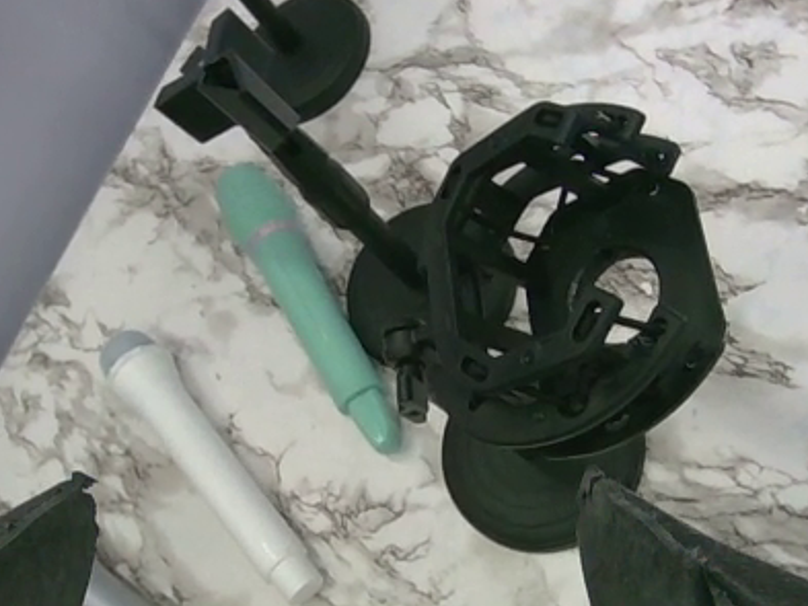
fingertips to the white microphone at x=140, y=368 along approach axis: 28 cm
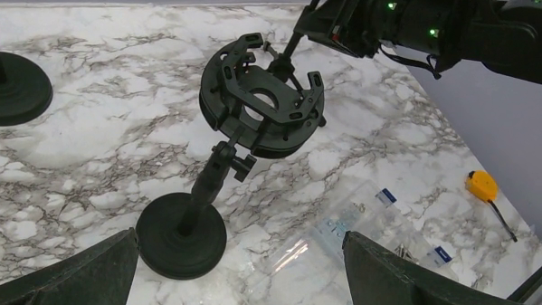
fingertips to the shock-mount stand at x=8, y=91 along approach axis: 29 cm
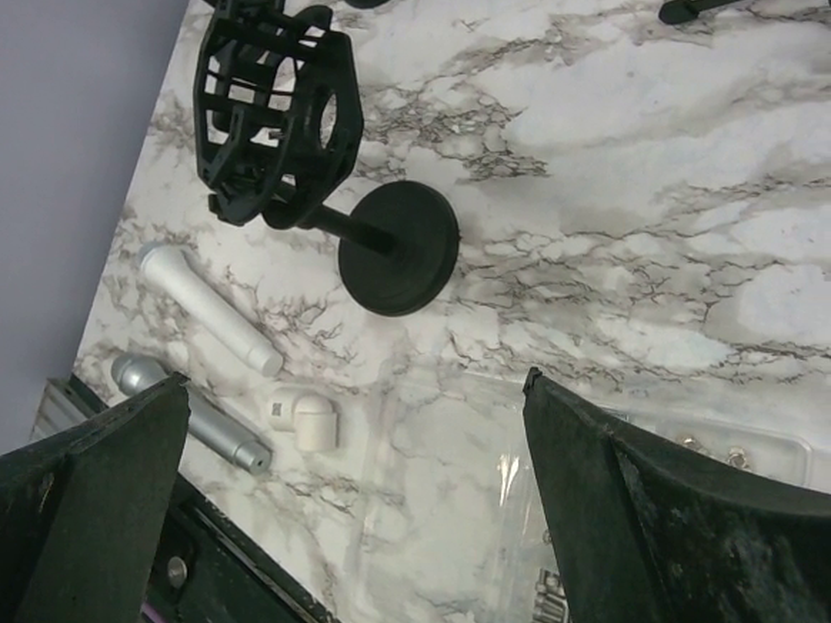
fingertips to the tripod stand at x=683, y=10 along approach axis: 28 cm
